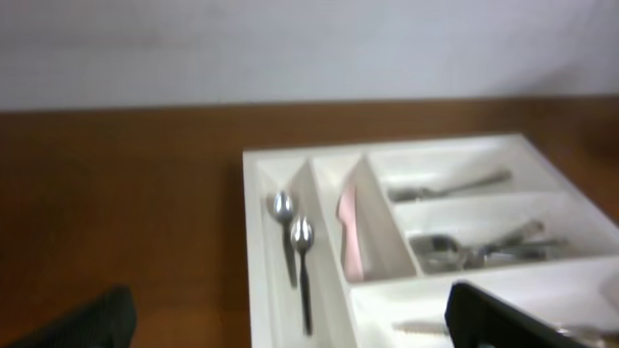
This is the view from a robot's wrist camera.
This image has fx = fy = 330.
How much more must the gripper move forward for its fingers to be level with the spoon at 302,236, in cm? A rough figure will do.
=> Roughly 26 cm.
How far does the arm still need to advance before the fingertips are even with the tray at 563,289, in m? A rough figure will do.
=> 0.21 m in the pointing direction.
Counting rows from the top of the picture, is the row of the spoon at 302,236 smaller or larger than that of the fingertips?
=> The row number is smaller for the spoon at 302,236.
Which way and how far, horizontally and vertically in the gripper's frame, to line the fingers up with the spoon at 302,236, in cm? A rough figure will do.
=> It's 1 cm right and 16 cm down.
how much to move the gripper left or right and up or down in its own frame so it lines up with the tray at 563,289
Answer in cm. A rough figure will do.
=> The gripper should go 31 cm right and 20 cm down.
